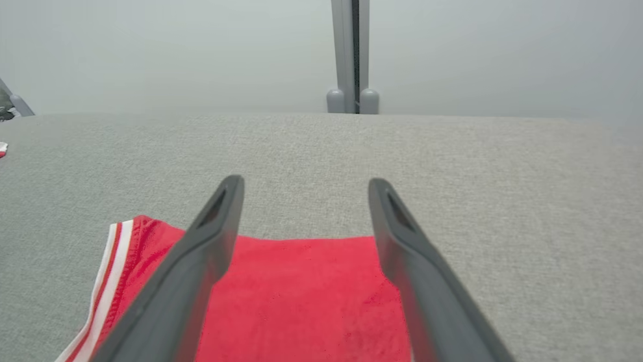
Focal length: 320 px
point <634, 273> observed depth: 0.217 m
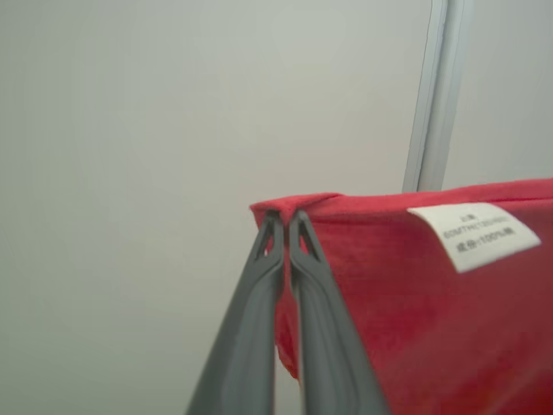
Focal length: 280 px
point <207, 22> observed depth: 0.392 m
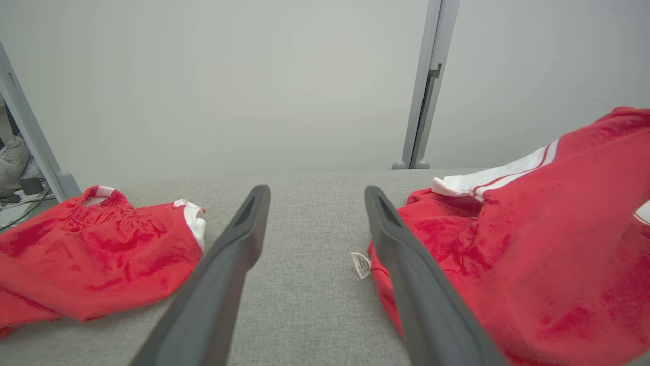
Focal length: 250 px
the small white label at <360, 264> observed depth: 0.234 m
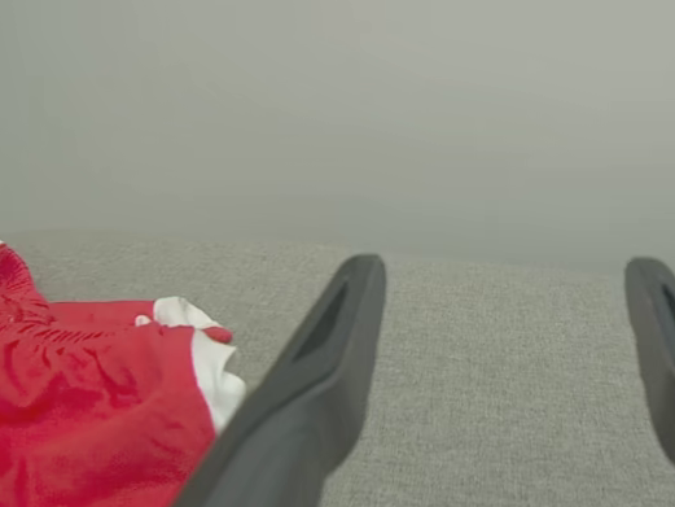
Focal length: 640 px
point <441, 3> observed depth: 0.593 m
